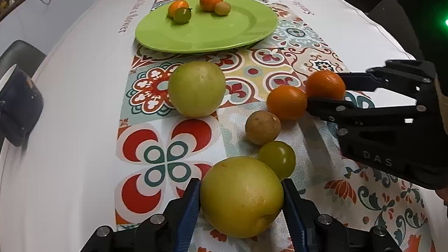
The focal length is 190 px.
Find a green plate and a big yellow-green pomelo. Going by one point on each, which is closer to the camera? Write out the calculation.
Green plate: pixel (250, 20), depth ~ 26.9 cm
Big yellow-green pomelo: pixel (242, 193), depth ~ 9.0 cm
Depths: 9.0 < 26.9
Closer to the camera: big yellow-green pomelo
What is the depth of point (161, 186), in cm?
13.6
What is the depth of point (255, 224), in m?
0.09
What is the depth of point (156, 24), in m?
0.25
